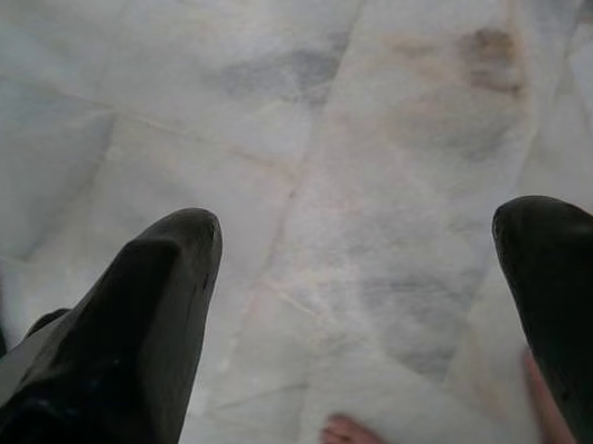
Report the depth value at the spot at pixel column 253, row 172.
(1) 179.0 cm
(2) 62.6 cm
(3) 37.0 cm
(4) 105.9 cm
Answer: (2)
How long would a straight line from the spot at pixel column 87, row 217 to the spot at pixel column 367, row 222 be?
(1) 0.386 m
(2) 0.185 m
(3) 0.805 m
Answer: (1)
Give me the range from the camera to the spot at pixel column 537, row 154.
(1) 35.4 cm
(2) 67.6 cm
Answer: (2)
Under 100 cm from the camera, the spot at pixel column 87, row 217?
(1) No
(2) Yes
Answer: (2)
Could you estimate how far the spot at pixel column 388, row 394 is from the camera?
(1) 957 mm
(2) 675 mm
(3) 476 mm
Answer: (2)
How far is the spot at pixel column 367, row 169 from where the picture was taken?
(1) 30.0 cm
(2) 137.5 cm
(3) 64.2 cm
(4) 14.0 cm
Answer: (3)
